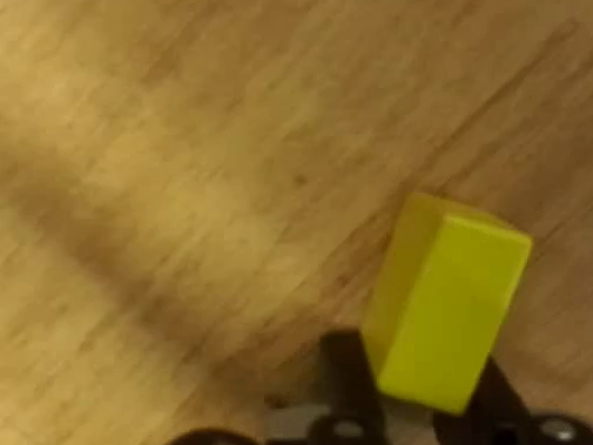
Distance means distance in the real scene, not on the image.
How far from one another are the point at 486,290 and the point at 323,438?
0.133 ft

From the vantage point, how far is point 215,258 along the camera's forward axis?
0.534ft

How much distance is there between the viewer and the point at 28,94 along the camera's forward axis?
15.5 centimetres

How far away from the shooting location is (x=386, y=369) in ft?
0.486

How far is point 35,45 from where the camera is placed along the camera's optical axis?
0.504 feet

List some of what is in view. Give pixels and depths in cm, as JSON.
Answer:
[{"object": "yellow block", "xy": [451, 317], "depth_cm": 14.7}]

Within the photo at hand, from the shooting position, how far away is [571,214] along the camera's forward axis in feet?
0.541

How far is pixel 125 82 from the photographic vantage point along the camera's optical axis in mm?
156

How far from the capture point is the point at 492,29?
15.7 centimetres

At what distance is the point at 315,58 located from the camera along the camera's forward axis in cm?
15.7

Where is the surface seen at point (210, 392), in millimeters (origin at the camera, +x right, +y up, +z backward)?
(-17, -34, -168)

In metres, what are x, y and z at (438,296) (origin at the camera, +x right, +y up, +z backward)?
(0.024, -0.013, -0.146)

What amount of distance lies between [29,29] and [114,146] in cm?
2.5

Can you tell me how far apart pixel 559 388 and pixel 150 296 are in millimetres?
82

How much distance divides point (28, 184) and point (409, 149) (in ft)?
0.231
